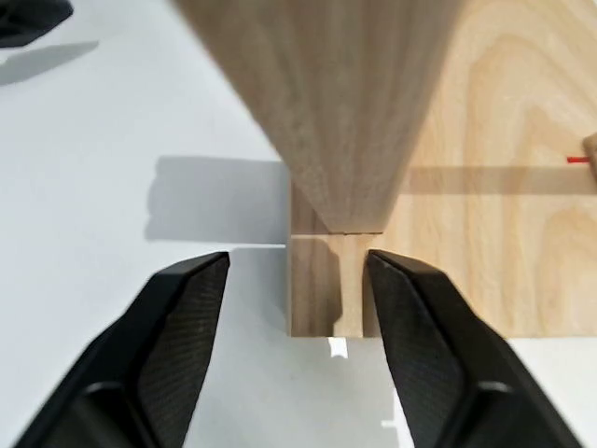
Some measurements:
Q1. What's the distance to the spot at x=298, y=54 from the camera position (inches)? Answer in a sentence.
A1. From where the picture was taken, the spot at x=298, y=54 is about 1.4 inches away.

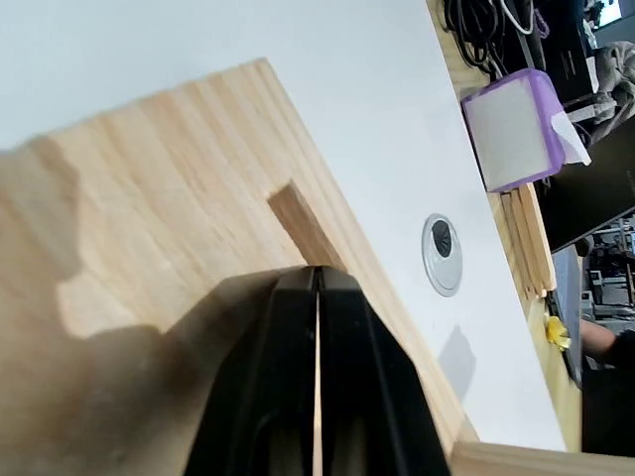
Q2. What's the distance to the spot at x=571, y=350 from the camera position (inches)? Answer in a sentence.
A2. From where the picture was taken, the spot at x=571, y=350 is about 18.8 inches away.

